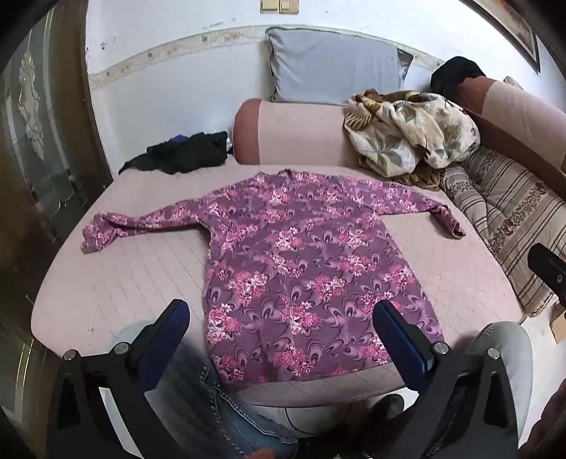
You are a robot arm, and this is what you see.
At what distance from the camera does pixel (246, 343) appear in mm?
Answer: I'd estimate 275 mm.
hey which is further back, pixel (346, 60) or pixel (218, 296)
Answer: Pixel (346, 60).
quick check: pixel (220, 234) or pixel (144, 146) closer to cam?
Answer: Pixel (220, 234), I think.
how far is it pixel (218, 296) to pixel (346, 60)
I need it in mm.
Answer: I'd say 958 mm.
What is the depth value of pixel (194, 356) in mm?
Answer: Pixel (194, 356) sits about 262 mm away.
